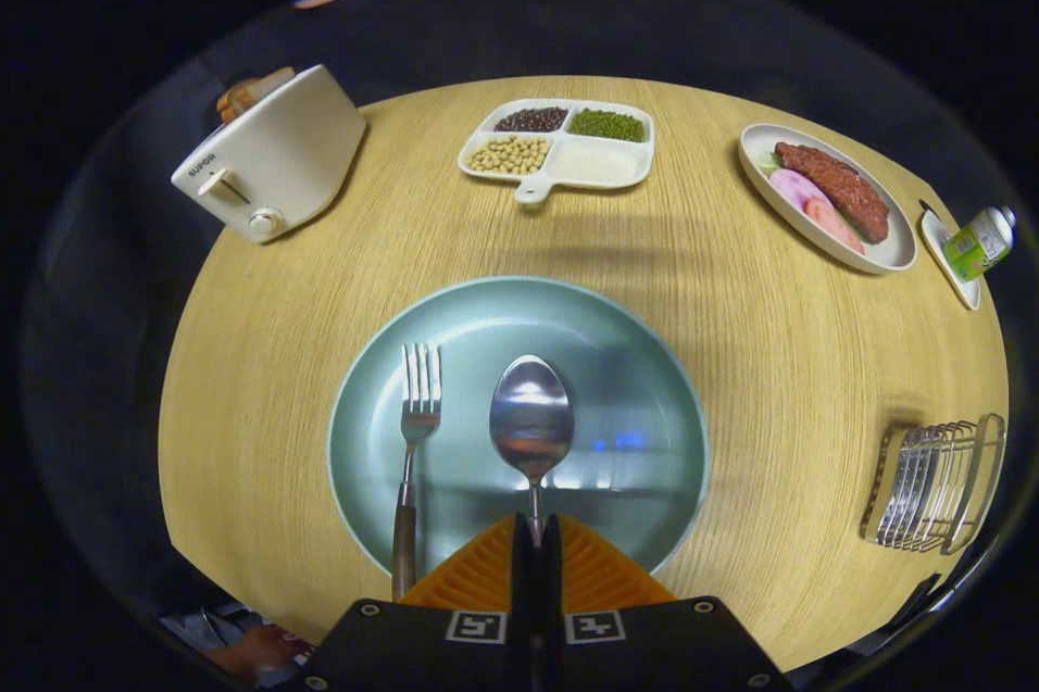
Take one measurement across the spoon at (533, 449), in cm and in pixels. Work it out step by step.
True span ≈ 3.6 cm
Edges: (506, 461), (572, 434)
Span in the image = √((572 − 506)² + (461 − 434)²) = 71 px
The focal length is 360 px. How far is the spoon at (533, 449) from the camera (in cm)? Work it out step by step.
Depth = focal length × true span ÷ span in the image = 360 × 3.6 ÷ 71 = 18.3 cm
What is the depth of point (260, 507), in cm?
21.3
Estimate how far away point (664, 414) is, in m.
0.181
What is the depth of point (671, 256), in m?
0.219
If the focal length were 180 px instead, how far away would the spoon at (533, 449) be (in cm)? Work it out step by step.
Depth = focal length × true span ÷ span in the image = 180 × 3.6 ÷ 71 = 9.1 cm
